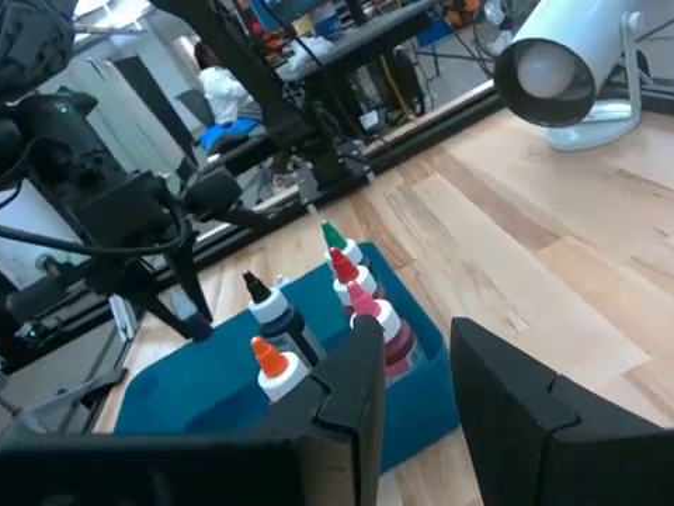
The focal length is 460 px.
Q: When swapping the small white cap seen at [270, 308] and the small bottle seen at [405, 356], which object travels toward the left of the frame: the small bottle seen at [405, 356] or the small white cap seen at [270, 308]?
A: the small bottle
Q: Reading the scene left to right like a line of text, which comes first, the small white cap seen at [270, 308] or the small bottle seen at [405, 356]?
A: the small white cap
